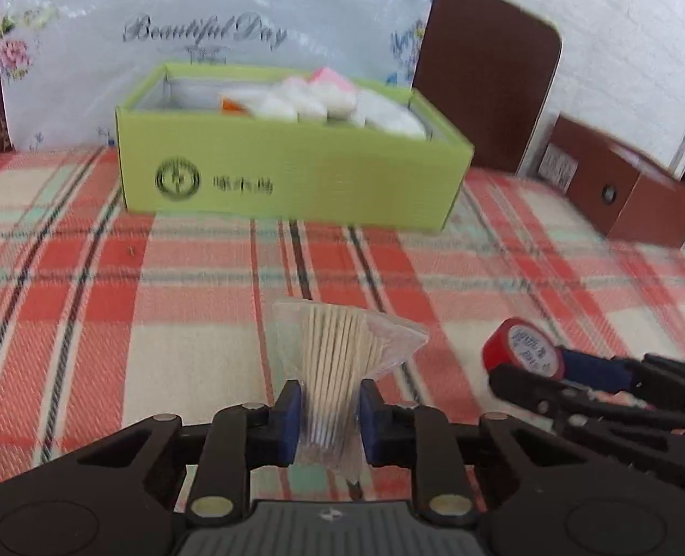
Tell me the distance from the camera to point (490, 300). Measure in cm.
=> 31.4 centimetres
Please tell me the depth of point (543, 341) as seen from the camera. Measure in cm.
=> 20.8 centimetres
Estimate how far from the lens point (641, 298) is. Measure in cm.
=> 38.7 centimetres
From this vantage point, how far off is point (180, 108) in cm?
=> 38.2 centimetres
